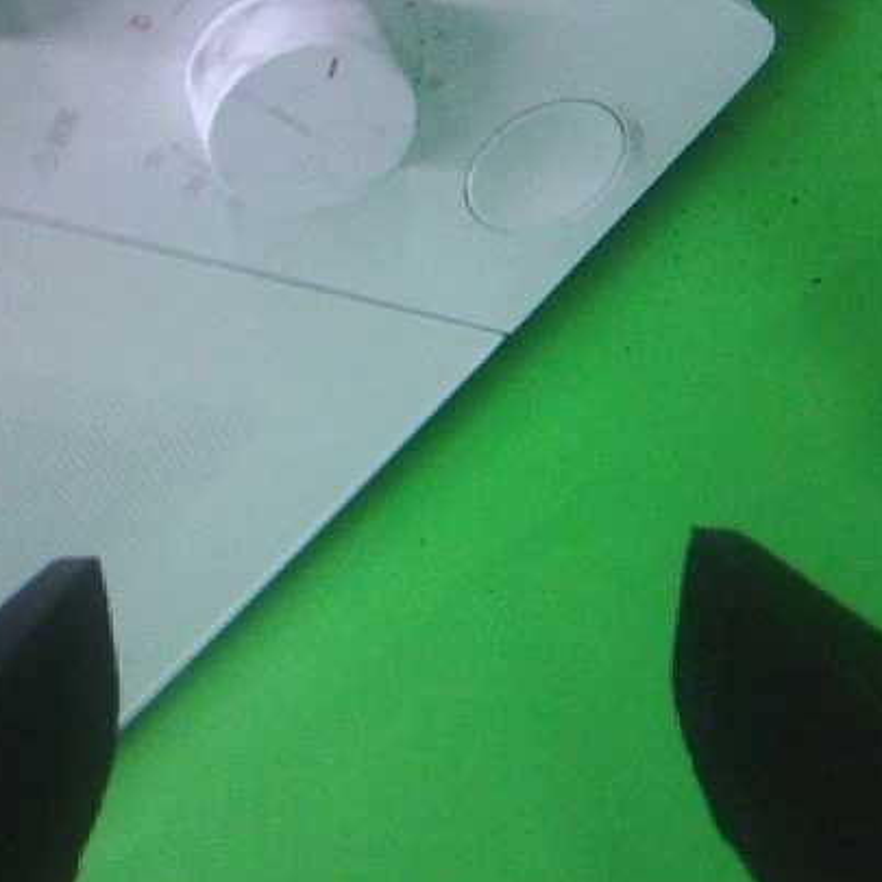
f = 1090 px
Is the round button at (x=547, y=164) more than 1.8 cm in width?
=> Yes
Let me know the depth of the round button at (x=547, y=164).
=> About 8.8 in
